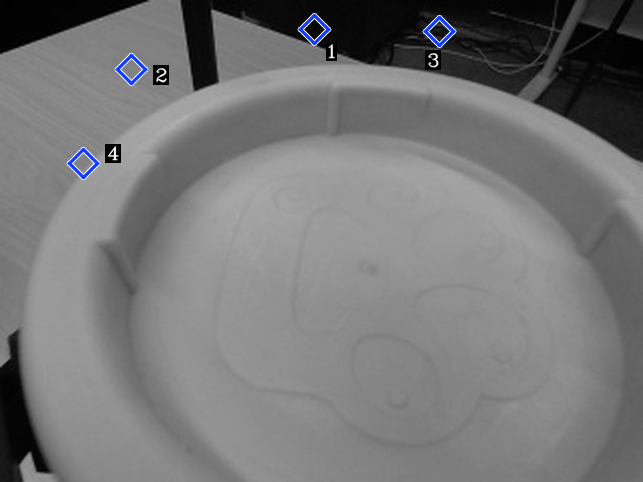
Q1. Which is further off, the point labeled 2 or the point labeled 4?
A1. The point labeled 2

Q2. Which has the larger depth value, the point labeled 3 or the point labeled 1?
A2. The point labeled 3

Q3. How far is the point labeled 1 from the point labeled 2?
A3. Approx. 4.6 ft

